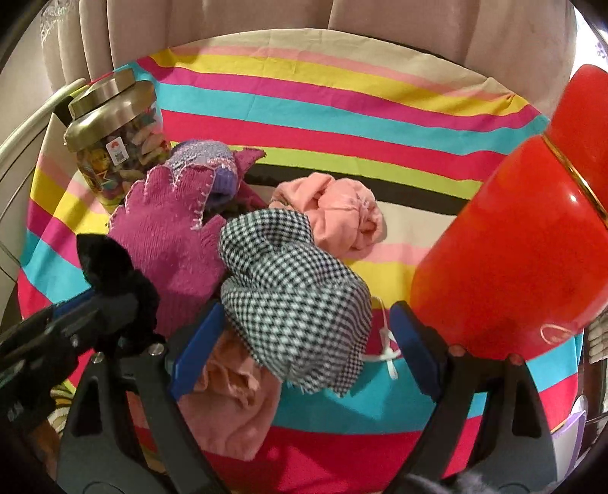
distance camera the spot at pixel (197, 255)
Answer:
15.0cm.
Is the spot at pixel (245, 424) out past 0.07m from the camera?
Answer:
Yes.
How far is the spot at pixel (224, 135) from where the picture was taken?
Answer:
33.7cm.
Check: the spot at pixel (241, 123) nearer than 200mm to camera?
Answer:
No.
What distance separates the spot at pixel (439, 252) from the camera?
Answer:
15.7cm.
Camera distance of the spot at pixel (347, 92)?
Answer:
36.4cm.
